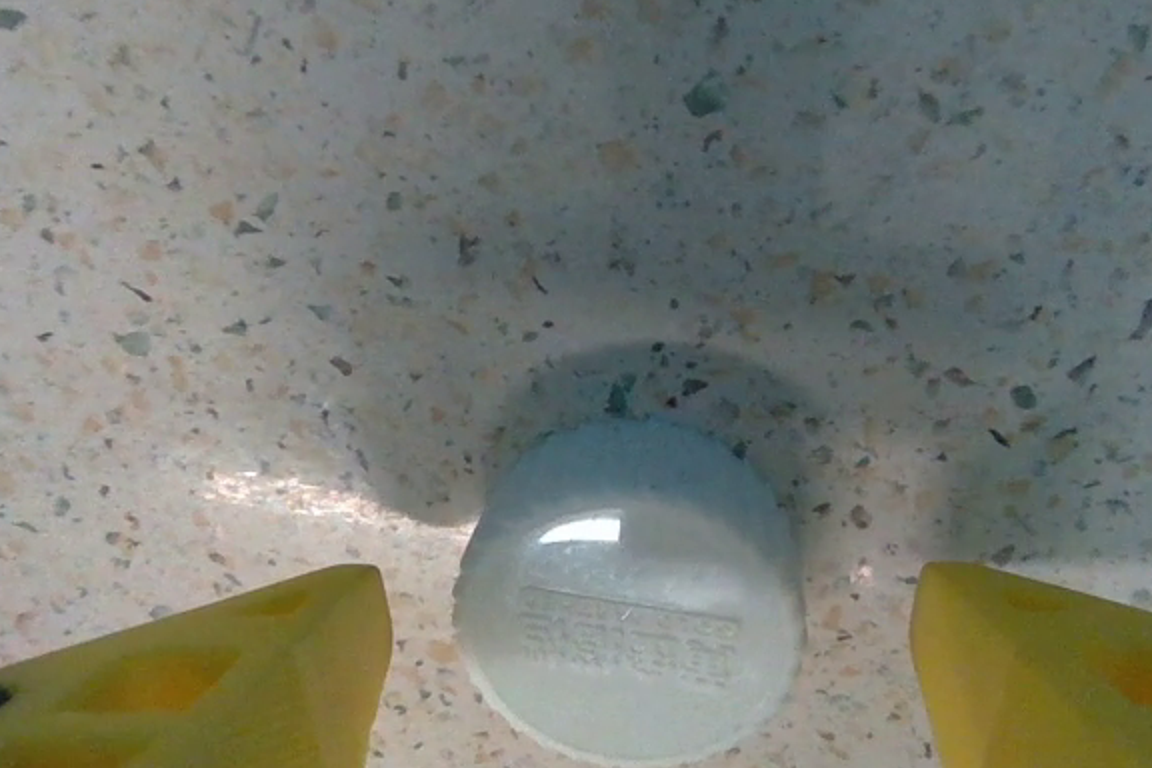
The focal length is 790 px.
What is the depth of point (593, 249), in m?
0.090
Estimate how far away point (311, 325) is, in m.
0.096
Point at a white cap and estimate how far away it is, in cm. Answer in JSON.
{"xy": [631, 599], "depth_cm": 8.4}
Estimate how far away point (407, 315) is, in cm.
9.5
